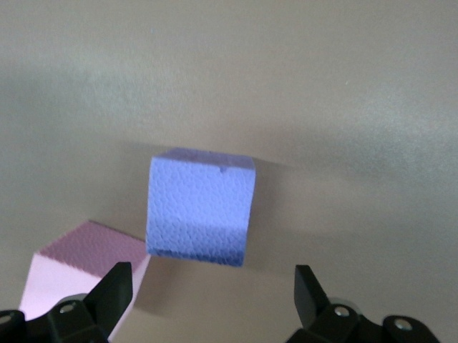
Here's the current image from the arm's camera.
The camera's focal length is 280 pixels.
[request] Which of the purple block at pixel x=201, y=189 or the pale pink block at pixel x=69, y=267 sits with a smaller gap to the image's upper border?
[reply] The purple block.
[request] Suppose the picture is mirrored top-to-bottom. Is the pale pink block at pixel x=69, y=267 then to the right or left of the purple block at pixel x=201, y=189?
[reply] Left.
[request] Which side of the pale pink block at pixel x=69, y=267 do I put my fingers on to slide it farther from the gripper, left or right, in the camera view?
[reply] Right.
